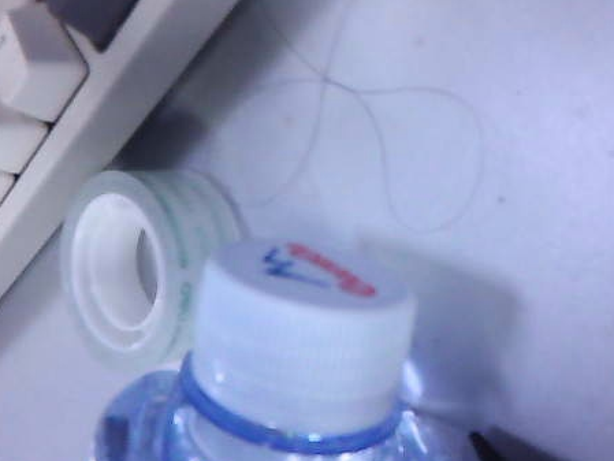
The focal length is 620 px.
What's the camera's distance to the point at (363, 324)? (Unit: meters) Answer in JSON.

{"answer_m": 0.079}

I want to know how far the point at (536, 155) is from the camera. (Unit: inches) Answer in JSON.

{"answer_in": 3.9}

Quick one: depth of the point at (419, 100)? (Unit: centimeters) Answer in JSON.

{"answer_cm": 10.9}

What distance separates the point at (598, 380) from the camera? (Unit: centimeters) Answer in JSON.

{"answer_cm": 9.7}

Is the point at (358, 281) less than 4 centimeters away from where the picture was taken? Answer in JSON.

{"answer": false}

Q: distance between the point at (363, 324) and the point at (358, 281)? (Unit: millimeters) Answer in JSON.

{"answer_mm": 14}

